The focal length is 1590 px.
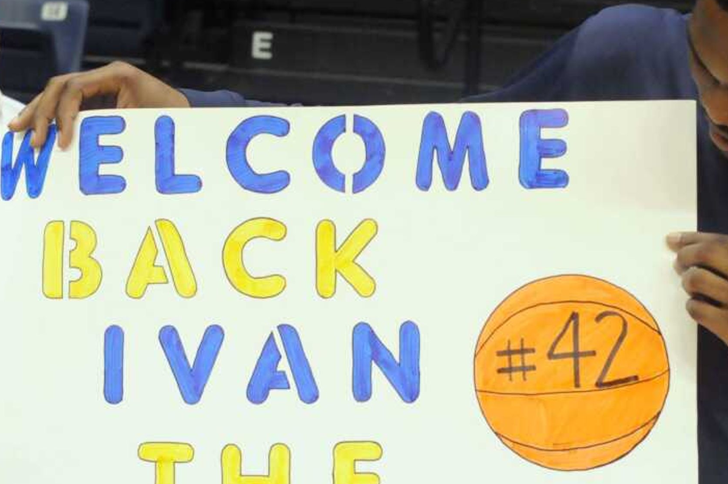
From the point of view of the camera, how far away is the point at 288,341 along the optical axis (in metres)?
1.51

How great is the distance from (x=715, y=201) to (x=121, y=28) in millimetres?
5236

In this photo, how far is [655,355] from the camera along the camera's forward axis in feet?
4.65

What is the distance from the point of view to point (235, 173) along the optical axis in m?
1.55

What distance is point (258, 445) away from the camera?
4.93ft

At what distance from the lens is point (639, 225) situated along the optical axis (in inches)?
56.4

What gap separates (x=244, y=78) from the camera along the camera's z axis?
660cm

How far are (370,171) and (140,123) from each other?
0.24 m

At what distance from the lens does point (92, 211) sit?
1.56 metres

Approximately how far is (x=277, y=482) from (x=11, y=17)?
4414 mm

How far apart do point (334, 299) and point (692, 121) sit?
37 centimetres

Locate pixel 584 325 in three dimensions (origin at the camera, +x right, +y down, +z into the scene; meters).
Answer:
(0.20, 0.08, 1.46)

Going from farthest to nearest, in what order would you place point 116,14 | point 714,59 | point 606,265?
point 116,14 → point 606,265 → point 714,59

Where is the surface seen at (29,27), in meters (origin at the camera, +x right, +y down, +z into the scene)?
(-1.07, -0.68, 5.13)

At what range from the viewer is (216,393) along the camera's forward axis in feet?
4.96

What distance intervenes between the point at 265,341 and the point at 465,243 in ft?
0.70

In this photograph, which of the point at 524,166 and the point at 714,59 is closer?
the point at 714,59

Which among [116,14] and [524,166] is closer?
[524,166]

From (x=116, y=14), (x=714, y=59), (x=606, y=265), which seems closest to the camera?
(x=714, y=59)

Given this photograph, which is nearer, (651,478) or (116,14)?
(651,478)

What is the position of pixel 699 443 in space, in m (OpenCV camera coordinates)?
(0.30, 0.18, 1.40)

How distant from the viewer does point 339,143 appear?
153 centimetres

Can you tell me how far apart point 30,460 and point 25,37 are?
3819 millimetres
